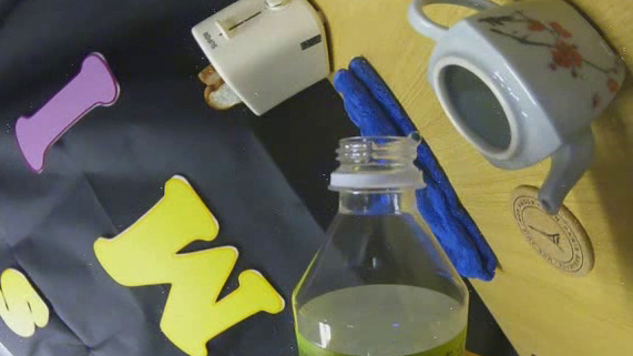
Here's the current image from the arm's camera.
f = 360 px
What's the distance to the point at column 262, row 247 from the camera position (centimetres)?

~61.4 cm

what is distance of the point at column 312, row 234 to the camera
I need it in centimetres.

~60.8 cm

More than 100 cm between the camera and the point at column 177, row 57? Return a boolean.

False

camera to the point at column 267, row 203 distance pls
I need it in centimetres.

~61.5 cm

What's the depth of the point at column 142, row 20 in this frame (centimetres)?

~62.0 cm

